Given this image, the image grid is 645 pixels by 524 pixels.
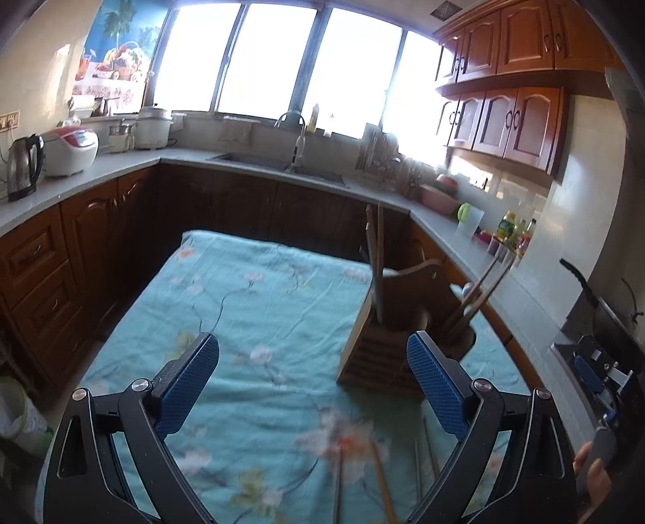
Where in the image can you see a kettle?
(24,165)

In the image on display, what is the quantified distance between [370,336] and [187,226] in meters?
1.336

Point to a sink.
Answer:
(278, 163)

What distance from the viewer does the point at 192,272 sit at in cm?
44.1

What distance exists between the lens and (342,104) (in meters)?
1.607

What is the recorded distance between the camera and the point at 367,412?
0.921 feet

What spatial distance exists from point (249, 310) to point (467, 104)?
67.23 inches

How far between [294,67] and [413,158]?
3.760ft

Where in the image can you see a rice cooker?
[71, 150]

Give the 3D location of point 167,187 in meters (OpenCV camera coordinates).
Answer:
(-0.806, -0.436, 1.191)

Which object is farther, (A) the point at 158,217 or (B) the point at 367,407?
(A) the point at 158,217

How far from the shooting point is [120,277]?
1010mm

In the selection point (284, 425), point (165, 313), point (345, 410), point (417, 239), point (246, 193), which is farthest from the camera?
point (246, 193)

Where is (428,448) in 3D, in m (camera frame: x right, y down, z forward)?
(0.156, 0.242, 0.234)

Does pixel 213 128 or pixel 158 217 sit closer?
pixel 158 217

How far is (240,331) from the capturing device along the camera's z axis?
0.355 metres

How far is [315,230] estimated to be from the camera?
1.328 meters

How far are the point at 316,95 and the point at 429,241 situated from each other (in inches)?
55.06

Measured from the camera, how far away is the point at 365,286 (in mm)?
554

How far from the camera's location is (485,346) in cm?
44.5
